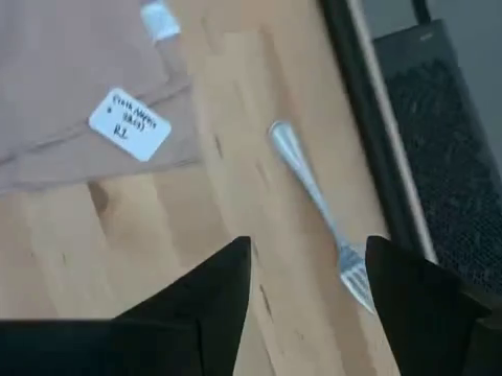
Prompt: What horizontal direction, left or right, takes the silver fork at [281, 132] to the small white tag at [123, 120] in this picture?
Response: Left

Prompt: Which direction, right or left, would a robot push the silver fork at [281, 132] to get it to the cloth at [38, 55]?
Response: Left

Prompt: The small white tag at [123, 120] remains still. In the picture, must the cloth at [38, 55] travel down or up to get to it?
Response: Down

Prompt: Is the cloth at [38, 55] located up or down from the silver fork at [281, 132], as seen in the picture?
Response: Up

